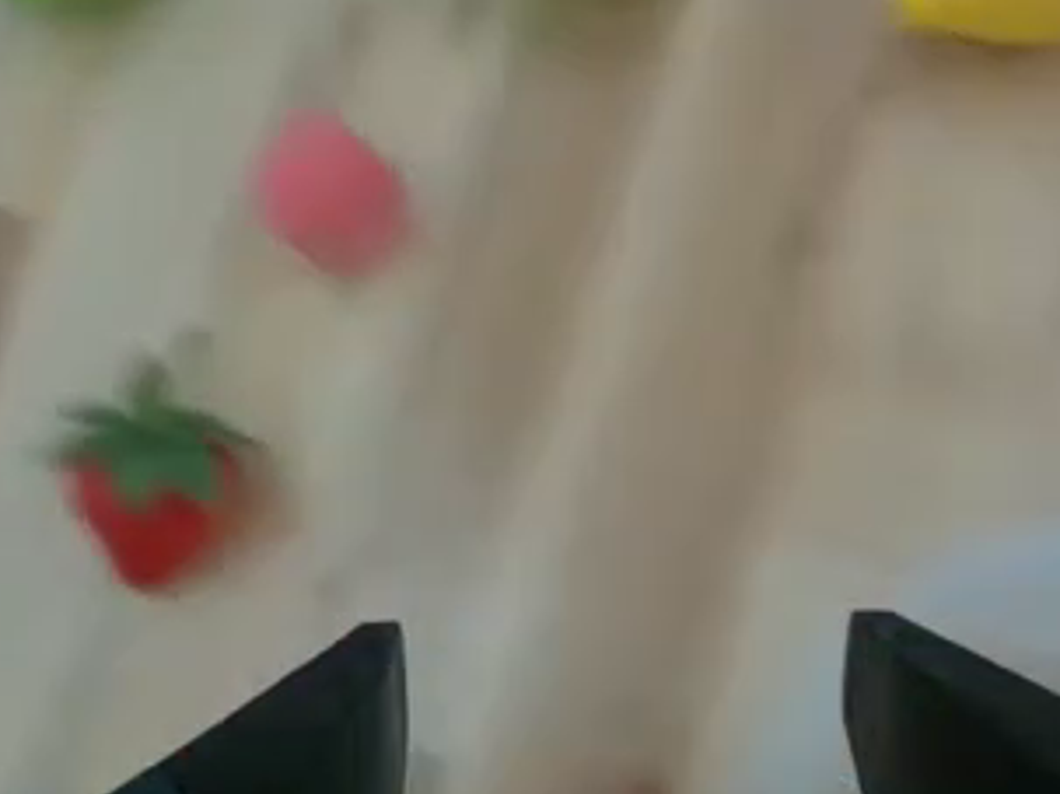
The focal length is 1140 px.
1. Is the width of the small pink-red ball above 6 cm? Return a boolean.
False
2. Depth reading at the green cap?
Around 21.3 cm.
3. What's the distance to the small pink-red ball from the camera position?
Around 22.9 cm.
